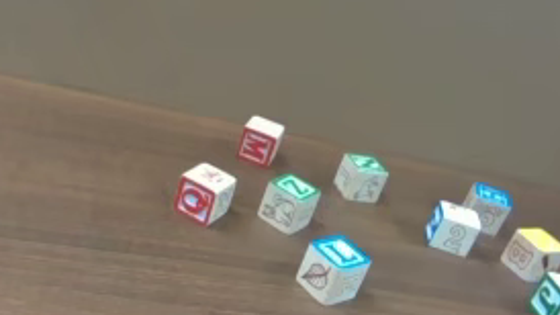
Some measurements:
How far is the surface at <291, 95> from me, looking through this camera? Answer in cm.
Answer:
64.4 cm from the camera.
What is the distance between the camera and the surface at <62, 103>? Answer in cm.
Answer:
Roughly 56.6 cm from the viewpoint.
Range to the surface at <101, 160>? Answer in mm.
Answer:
It's roughly 498 mm from the lens.
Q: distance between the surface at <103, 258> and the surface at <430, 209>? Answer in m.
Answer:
The distance is about 0.314 m.
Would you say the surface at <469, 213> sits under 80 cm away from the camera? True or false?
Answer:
True
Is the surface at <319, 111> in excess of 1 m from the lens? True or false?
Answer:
False
